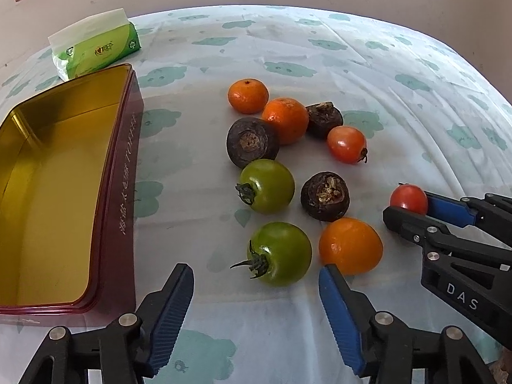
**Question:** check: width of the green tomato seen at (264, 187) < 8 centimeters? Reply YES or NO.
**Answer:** YES

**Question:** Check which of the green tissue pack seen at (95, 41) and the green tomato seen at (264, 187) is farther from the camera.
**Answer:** The farther one is the green tissue pack.

